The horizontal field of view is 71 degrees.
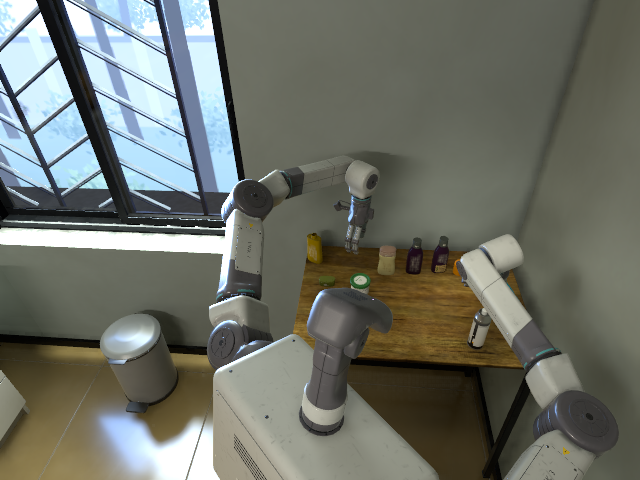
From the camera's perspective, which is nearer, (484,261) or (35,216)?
(484,261)

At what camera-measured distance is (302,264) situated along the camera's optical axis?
6.028ft

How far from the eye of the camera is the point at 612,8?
1.067 meters

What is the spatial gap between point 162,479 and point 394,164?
153.8 cm

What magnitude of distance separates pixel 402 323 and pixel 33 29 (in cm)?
404.1

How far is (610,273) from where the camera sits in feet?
3.385

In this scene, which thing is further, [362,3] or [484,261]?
[362,3]

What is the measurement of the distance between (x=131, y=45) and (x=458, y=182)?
10.908ft

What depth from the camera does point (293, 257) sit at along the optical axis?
1.818m

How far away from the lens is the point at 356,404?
70.4 cm

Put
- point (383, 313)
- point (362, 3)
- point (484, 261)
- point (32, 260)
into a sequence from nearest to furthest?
point (383, 313)
point (484, 261)
point (362, 3)
point (32, 260)

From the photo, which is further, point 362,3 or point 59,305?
point 59,305

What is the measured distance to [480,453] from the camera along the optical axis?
72.92 inches

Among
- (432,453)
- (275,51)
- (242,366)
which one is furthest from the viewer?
(432,453)

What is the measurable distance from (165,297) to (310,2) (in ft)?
4.613

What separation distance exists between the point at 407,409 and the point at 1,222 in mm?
2007

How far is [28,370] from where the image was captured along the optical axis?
2.233 meters

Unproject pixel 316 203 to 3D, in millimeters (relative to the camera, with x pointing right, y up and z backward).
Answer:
(-13, 134, -1639)

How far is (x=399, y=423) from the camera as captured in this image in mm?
1963

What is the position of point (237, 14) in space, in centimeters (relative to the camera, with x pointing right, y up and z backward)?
(-23.2, 63.4, -125.9)

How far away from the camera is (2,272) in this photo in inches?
80.60

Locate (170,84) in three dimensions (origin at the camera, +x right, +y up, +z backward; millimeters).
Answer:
(-1306, 1358, -3911)

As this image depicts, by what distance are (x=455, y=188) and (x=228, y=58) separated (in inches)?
33.51
